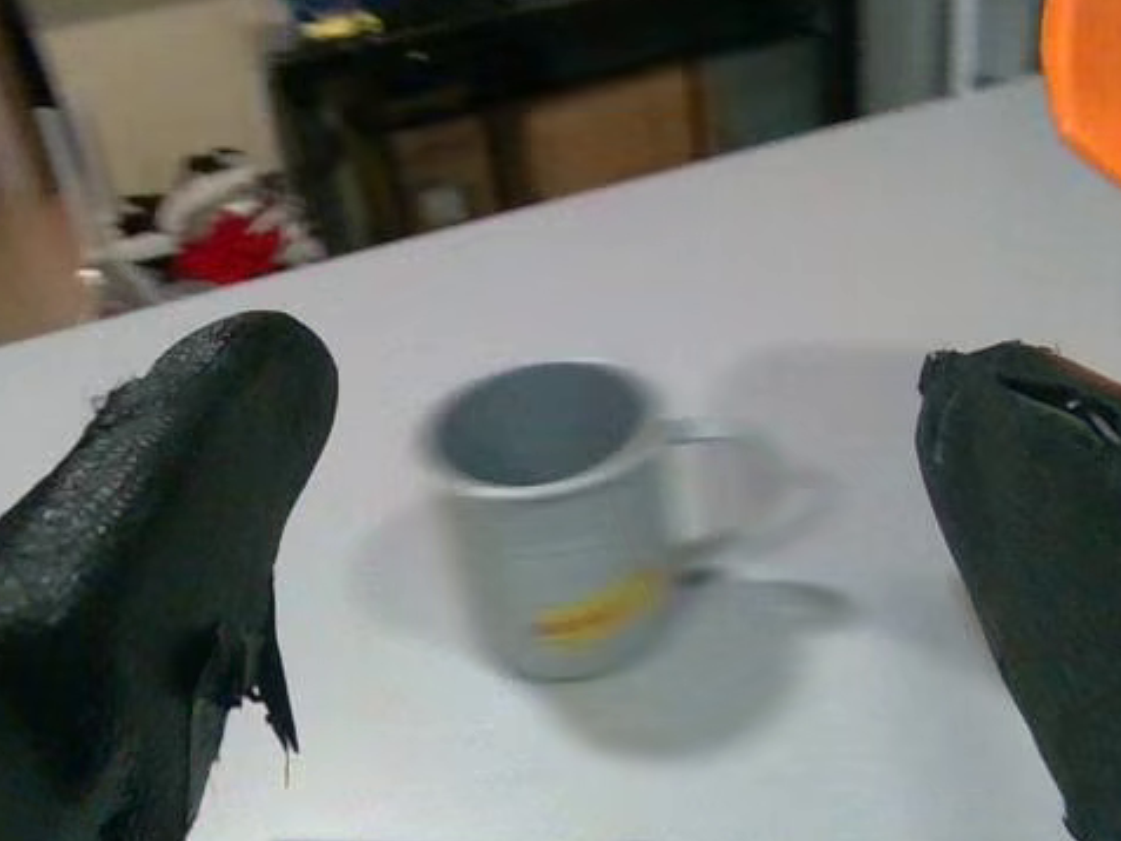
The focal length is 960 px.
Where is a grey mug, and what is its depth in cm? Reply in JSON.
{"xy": [555, 525], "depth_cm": 27.3}
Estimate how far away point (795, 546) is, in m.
0.342
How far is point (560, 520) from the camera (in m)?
0.273
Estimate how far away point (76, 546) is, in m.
0.062
